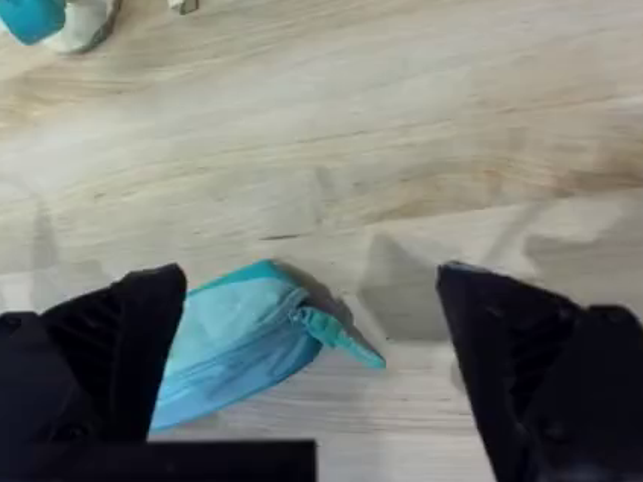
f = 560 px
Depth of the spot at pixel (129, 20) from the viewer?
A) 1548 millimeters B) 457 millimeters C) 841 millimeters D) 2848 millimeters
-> B
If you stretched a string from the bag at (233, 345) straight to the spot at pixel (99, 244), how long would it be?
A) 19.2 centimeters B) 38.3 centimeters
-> A
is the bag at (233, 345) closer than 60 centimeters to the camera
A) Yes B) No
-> A
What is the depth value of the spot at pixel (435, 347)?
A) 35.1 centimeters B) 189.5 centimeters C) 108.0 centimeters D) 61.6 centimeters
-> A
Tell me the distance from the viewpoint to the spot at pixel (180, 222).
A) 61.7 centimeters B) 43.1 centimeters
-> B
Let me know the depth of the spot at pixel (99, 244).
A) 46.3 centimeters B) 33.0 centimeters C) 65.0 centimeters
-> A
